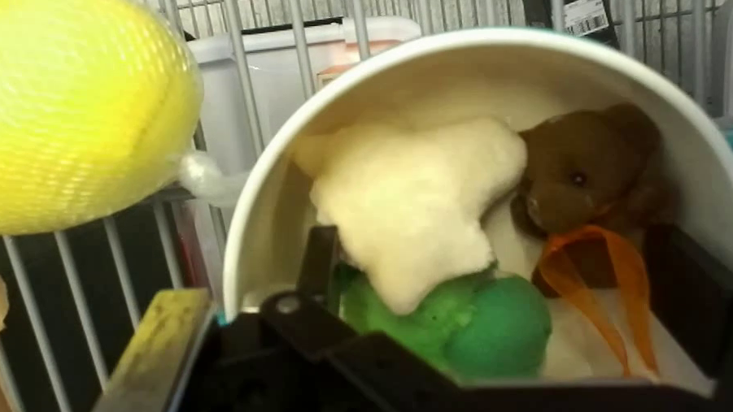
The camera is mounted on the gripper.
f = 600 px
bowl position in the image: (x=467, y=80)
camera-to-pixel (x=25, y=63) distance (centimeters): 14.8
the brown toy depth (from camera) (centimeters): 15.8
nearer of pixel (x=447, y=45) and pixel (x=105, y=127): pixel (x=447, y=45)
